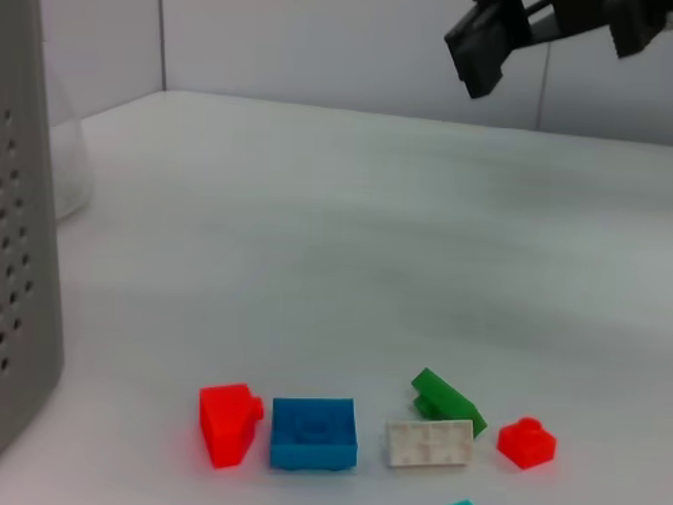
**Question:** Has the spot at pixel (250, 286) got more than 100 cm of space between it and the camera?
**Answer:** no

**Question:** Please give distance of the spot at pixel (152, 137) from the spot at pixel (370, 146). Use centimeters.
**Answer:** about 18.9 cm

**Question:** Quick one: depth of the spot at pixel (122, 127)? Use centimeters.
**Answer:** about 74.2 cm

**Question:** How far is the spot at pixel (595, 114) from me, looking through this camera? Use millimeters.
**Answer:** about 809 mm

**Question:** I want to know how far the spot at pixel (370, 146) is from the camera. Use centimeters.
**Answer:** about 72.2 cm

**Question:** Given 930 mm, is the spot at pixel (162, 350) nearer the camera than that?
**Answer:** yes

